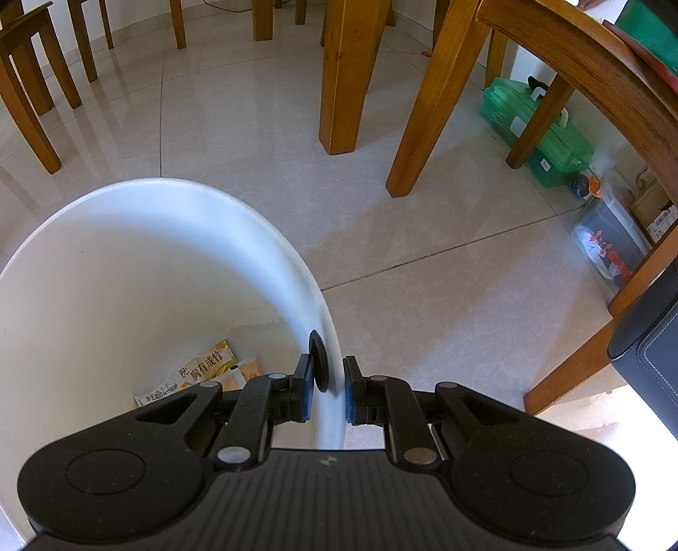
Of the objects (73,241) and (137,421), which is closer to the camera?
(137,421)

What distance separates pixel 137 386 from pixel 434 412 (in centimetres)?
22.5

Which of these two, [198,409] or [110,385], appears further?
[110,385]

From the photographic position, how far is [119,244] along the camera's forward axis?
179mm

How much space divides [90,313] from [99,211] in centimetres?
7.6

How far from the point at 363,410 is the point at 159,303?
6.95 inches

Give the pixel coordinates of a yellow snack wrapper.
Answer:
[198,373]

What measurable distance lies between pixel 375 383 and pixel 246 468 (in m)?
0.054

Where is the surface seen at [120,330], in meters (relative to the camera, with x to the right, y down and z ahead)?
(-0.147, 0.011, 0.212)

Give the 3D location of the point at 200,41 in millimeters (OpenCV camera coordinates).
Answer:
(-767, -1731, 1454)

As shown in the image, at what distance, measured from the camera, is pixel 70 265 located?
16.7 cm

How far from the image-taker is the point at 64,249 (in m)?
0.158

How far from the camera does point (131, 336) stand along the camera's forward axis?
21.9 cm

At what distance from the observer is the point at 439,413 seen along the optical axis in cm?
8.7

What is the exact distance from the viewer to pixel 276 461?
0.062 m

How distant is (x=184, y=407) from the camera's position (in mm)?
83

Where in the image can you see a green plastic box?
(546, 135)

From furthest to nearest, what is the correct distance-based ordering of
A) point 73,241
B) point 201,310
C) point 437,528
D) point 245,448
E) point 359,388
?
1. point 201,310
2. point 73,241
3. point 359,388
4. point 245,448
5. point 437,528

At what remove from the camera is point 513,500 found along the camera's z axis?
4.6 cm
